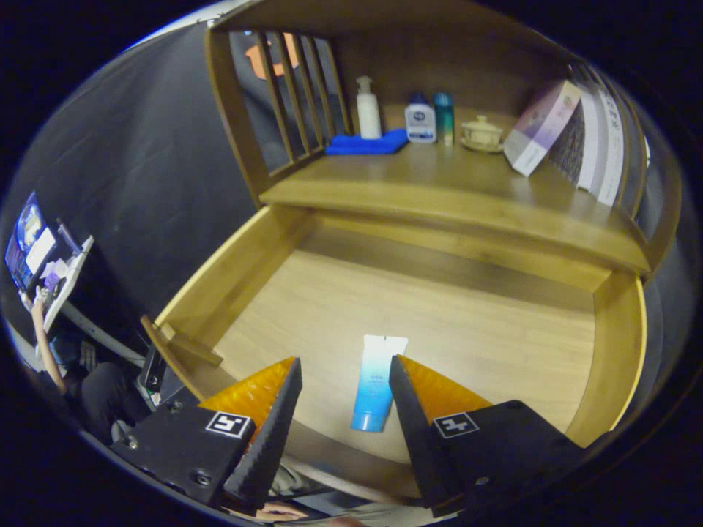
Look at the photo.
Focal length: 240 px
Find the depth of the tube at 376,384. 191 mm
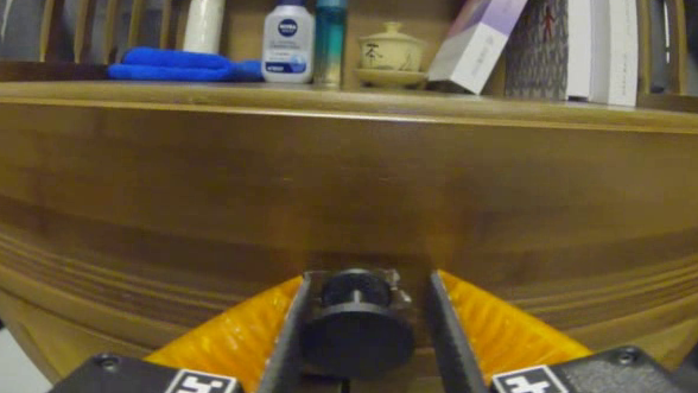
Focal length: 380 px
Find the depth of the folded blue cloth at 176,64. 306 mm
